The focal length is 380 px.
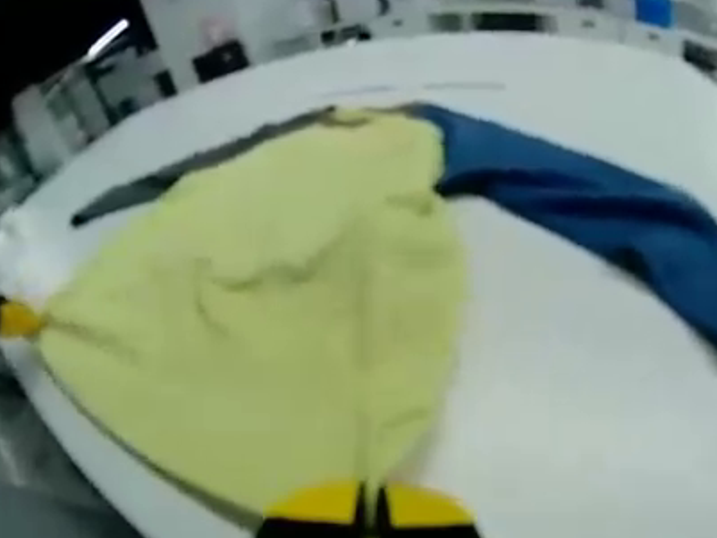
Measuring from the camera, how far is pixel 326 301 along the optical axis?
0.194 metres

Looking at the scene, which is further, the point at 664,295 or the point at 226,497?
the point at 664,295

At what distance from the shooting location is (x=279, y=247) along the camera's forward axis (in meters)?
0.236

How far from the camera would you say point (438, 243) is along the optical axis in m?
0.206

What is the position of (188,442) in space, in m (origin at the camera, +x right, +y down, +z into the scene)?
(-0.079, 0.078, 0.146)

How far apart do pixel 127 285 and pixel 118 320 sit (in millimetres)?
41

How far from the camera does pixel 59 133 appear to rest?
11.647ft

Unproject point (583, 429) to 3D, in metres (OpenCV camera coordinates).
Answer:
(0.092, 0.063, 0.123)

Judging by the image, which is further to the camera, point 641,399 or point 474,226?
point 474,226

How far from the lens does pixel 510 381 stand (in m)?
0.149

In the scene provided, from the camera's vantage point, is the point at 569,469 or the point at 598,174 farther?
the point at 598,174

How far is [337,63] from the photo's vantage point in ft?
2.338

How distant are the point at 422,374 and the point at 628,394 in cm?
9.5

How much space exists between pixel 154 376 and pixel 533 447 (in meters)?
0.192

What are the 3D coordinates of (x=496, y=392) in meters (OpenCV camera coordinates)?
(0.059, 0.052, 0.147)

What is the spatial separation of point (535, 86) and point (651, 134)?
0.170 metres

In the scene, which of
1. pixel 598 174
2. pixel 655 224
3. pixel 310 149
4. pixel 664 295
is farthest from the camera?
pixel 310 149

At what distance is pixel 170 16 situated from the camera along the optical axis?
231.1 cm

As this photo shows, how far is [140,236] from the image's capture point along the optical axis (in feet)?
1.072

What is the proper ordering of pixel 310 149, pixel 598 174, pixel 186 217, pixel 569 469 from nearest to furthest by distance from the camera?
pixel 569 469, pixel 598 174, pixel 186 217, pixel 310 149

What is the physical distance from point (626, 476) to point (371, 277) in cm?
15.3

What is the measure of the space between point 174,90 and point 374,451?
3599mm

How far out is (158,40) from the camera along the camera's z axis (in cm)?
248.5
